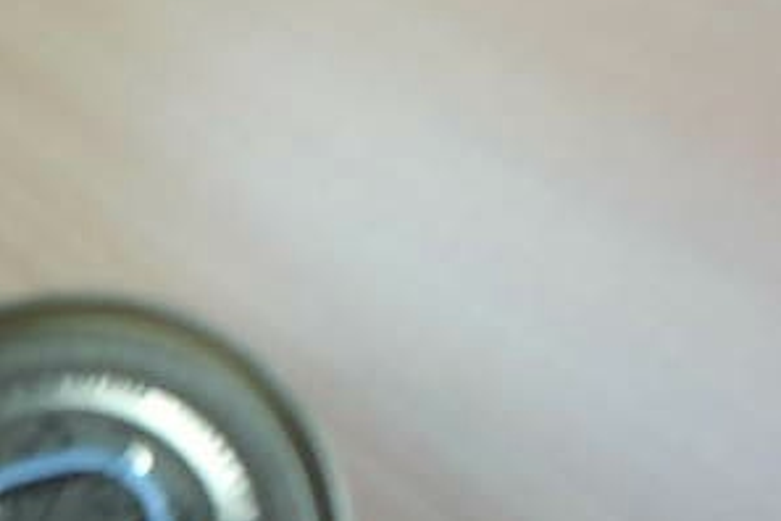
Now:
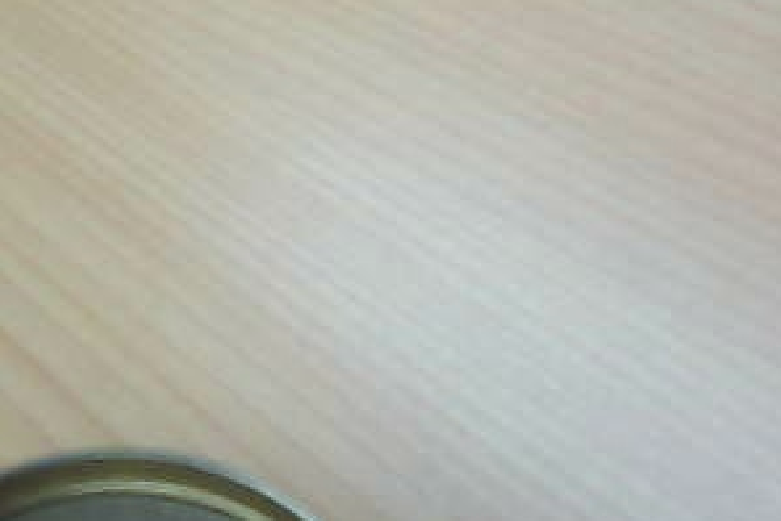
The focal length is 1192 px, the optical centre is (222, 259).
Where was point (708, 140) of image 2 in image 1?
[589, 35]
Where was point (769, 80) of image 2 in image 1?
out of view
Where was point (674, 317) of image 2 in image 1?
[553, 186]
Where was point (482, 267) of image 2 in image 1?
[388, 146]
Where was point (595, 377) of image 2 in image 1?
[484, 238]
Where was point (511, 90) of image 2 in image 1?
out of view
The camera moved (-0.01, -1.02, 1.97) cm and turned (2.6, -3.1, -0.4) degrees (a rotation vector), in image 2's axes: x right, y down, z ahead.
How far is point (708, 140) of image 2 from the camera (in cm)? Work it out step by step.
Match in image 1: (589, 35)
Lens distortion: small
Corrected for the turn = (589, 35) rotated by (-2.6, 3.1, 0.4) degrees = (659, 90)
Parallax in y = 90 - 140 = -50 px
Pixels from centre = 90 - 259 = -169 px
Depth = (focal length * move down - pixels from centre * move ahead) / parallax = (1192 * (-1.02) - (-169) * 1.97) / (-50) = (-1215.84 - (-332.93)) / (-50) = -882.91 / (-50) = 17.7 cm
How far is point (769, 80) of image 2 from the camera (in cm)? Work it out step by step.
Match in image 1: out of view, so can't triangulate
Depth by eye ~ 18.5 cm
